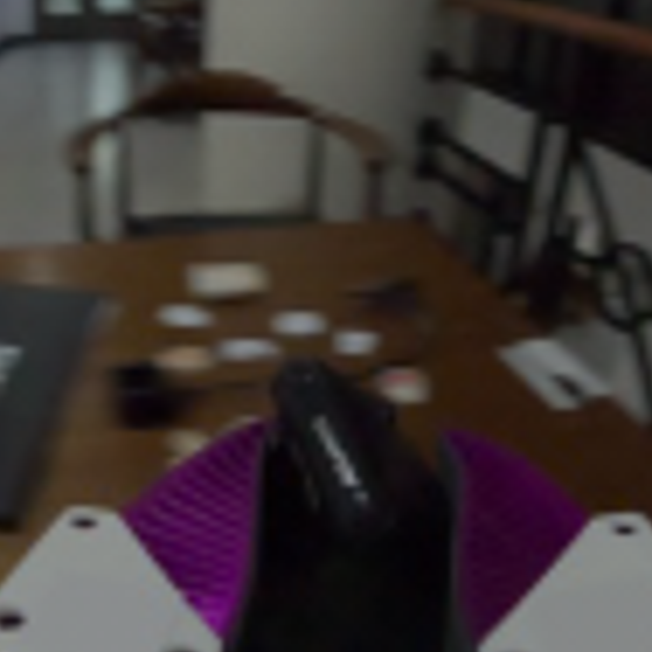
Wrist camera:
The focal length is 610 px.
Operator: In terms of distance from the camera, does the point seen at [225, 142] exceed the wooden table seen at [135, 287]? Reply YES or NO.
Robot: YES.
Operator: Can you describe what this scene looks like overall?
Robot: A blurry indoor view looks across a brown wooden table with several small pale items and some dark objects scattered on it. A wooden chair with a curved back stands at the far side, and dark shelving or framework is on the right. Purple ribbed gripper parts and white plates show at the bottom, with a black object between them.
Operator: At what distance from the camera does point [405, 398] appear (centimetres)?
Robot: 51.2
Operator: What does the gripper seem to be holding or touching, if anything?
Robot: It's unclear; a black object sits between its fingers
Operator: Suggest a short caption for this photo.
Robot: Purple gripper above a cluttered wooden table
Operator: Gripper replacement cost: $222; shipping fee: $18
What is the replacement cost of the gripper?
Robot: $222
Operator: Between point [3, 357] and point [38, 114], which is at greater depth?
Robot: point [38, 114]
